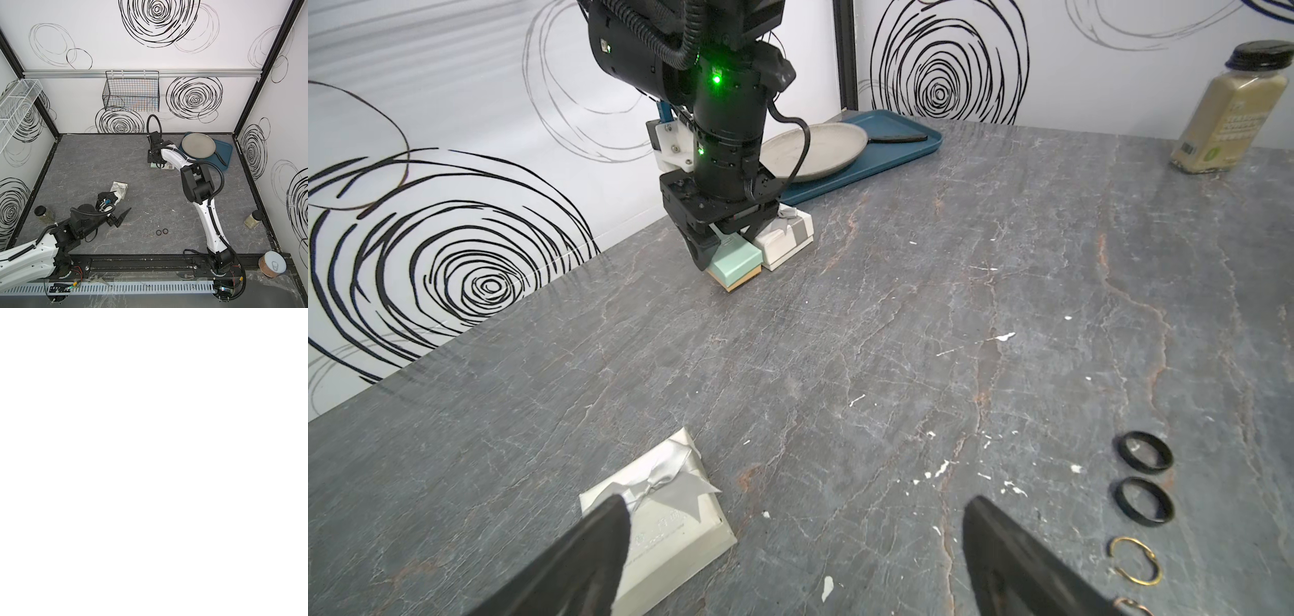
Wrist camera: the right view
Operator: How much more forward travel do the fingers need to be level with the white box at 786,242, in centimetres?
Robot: Approx. 33.8 cm.
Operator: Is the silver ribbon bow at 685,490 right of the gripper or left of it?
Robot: Left.
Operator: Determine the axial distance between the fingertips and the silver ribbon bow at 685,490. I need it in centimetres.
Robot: Approx. 7.9 cm.
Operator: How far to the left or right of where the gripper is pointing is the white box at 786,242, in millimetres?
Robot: 13 mm left.
